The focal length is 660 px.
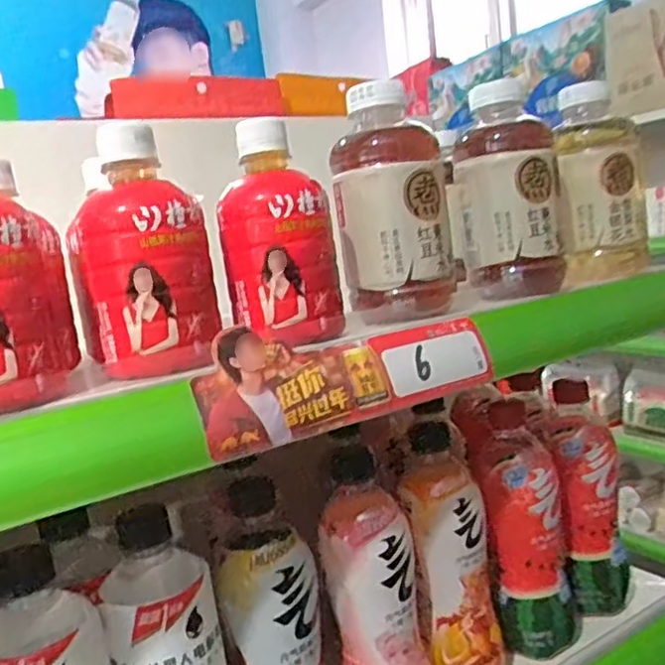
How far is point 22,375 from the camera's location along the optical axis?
11.99 inches

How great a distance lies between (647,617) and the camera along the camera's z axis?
23.14 inches

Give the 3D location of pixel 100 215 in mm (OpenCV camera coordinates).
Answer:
(-123, -62, 351)

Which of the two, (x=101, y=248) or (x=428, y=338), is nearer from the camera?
(x=101, y=248)

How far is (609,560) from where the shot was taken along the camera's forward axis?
1.876 feet

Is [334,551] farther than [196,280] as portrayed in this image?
Yes

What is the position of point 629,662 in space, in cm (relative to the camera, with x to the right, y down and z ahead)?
(25.7, 28.5, 57.0)

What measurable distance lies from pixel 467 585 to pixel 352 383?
22.2 cm

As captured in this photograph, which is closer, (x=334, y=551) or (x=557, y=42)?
(x=334, y=551)

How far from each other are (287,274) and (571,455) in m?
0.320

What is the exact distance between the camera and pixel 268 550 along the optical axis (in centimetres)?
42.6

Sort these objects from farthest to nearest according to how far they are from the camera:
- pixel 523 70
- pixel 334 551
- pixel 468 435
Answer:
pixel 523 70 > pixel 468 435 > pixel 334 551

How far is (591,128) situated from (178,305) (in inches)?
13.51

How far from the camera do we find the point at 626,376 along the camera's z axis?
1.849 metres

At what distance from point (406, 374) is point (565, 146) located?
240 mm

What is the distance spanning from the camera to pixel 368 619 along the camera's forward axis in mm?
453

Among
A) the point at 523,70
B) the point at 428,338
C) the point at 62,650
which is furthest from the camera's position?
the point at 523,70

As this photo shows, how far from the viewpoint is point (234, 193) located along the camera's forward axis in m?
0.393

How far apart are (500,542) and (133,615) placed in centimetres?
29.7

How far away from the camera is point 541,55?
2148 mm

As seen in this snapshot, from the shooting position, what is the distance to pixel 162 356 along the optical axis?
0.346 metres

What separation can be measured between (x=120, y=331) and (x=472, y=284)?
275 mm

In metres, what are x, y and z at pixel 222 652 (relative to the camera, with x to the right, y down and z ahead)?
(-0.069, 0.202, 0.416)
